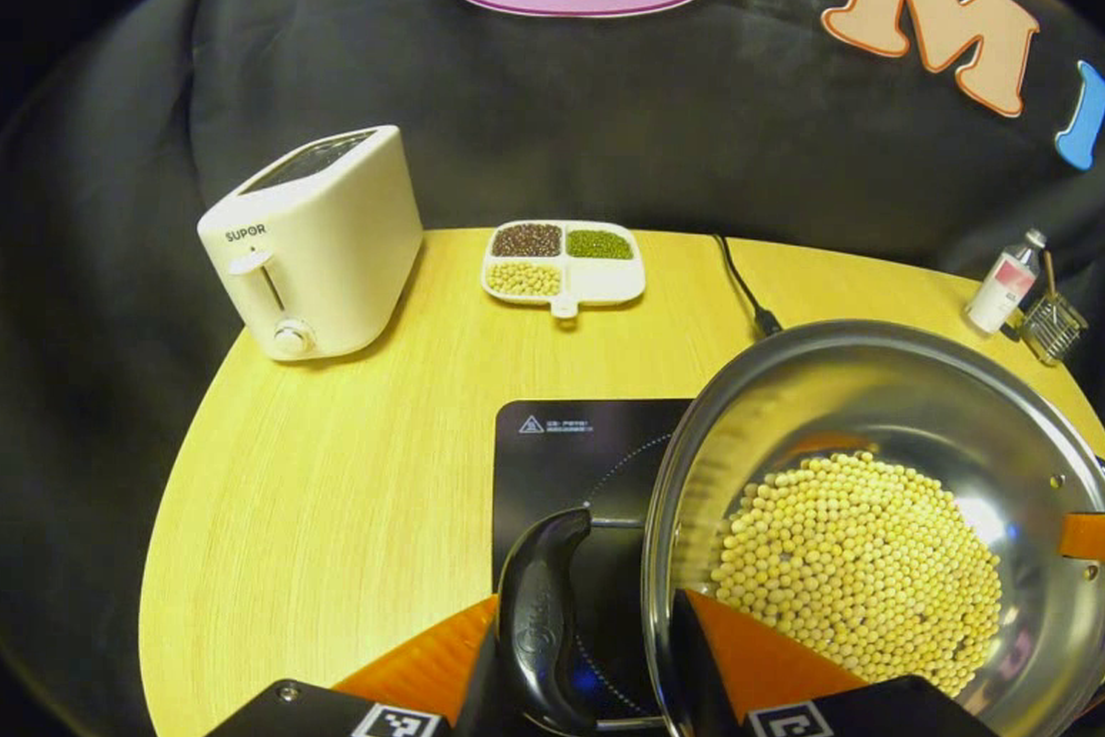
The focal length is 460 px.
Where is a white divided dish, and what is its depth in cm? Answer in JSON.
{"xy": [603, 283], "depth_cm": 42.0}
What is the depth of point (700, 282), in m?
0.46
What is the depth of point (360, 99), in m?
0.32
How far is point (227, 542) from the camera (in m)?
0.23
